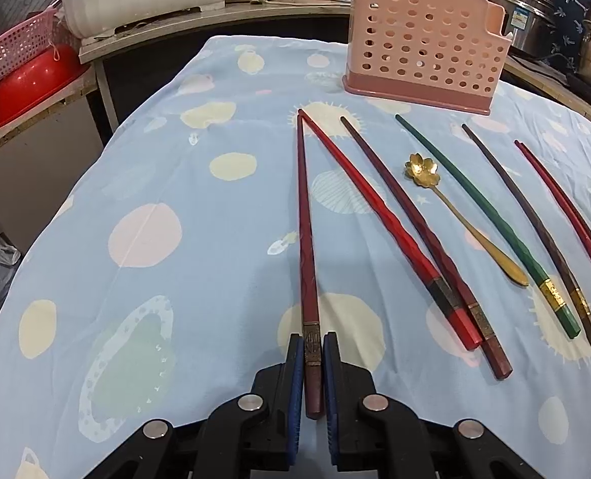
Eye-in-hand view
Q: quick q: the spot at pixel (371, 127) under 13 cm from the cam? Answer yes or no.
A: no
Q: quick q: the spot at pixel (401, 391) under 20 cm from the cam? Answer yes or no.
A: yes
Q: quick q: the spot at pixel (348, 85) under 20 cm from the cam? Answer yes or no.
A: no
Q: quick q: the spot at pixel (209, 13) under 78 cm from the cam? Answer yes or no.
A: yes
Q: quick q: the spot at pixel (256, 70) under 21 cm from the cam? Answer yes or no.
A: no
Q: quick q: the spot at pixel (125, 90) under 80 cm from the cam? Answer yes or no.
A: yes
